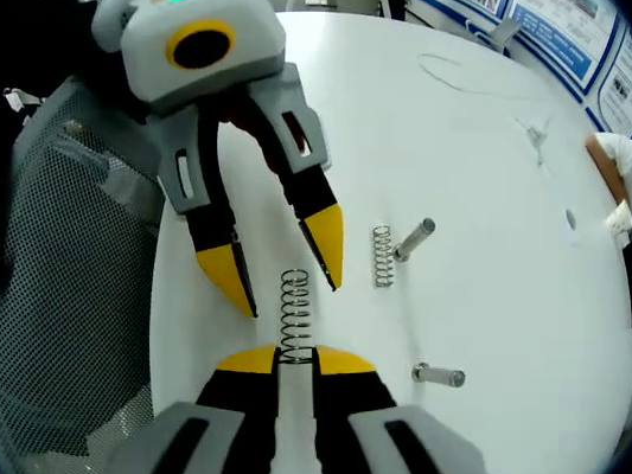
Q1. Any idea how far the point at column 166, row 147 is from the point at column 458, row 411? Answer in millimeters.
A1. 300

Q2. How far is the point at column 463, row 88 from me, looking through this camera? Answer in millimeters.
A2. 358

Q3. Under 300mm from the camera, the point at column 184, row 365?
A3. yes

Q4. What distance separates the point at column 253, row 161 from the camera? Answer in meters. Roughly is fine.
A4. 0.25

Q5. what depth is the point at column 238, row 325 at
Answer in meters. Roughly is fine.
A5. 0.18

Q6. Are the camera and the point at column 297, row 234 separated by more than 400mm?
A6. no

